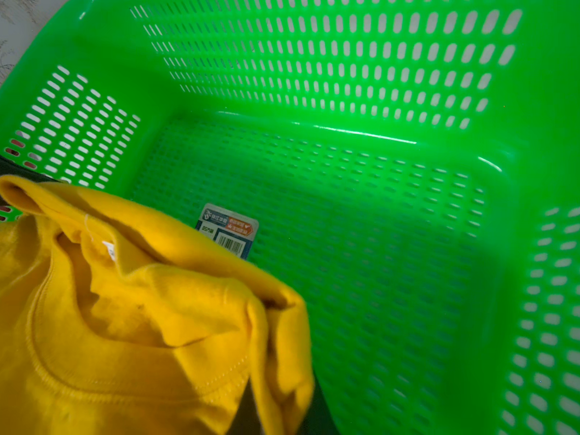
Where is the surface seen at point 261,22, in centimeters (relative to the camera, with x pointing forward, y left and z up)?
(15.6, 1.9, 11.8)

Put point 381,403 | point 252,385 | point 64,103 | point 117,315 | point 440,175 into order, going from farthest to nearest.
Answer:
point 64,103
point 440,175
point 381,403
point 117,315
point 252,385

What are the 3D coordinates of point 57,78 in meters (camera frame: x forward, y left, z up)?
(0.187, 0.190, 0.106)

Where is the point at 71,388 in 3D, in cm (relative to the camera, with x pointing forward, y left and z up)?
(10.5, 9.9, -7.2)

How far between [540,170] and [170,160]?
0.934ft

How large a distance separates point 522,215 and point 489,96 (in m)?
0.065

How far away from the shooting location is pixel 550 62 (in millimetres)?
118

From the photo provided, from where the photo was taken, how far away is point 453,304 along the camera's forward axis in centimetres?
14.8

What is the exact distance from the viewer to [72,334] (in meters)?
0.116

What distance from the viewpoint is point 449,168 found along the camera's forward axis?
0.554 feet

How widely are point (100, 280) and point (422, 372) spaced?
0.604 ft

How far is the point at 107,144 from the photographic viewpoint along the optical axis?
230 millimetres

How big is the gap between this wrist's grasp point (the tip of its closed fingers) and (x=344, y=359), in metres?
0.079

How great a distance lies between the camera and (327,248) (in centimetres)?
17.6

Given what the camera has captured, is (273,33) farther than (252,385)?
Yes

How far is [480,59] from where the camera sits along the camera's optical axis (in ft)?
0.427

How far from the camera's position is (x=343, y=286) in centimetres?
16.7

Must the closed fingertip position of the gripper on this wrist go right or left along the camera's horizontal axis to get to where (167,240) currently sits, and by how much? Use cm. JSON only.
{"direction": "left", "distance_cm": 5.2}

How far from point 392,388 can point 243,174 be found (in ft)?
0.584

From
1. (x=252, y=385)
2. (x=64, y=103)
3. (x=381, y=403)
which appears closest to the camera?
(x=252, y=385)

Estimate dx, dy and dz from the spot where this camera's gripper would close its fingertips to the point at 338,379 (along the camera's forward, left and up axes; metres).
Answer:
(0.058, -0.034, -0.044)

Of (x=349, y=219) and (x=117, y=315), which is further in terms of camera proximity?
(x=349, y=219)

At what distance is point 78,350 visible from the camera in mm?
112

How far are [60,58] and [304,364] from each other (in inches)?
10.65

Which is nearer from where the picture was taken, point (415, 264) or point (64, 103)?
point (415, 264)

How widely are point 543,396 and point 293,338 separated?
0.126 m

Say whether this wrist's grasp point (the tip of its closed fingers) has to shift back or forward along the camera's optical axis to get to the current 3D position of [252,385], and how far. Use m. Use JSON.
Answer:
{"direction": "back", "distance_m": 0.023}
